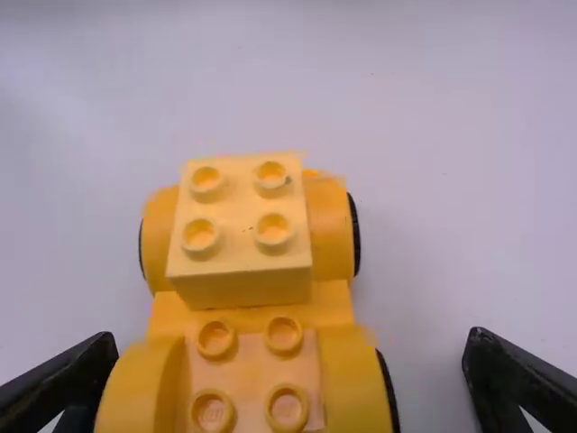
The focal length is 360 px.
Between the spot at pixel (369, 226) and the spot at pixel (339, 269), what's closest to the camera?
The spot at pixel (339, 269).
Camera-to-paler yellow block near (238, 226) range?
8.2 cm.
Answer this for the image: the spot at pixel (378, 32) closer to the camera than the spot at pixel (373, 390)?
No.
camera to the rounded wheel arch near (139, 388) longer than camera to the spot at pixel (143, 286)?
No.
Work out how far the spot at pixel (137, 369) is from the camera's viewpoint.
7.3 cm.
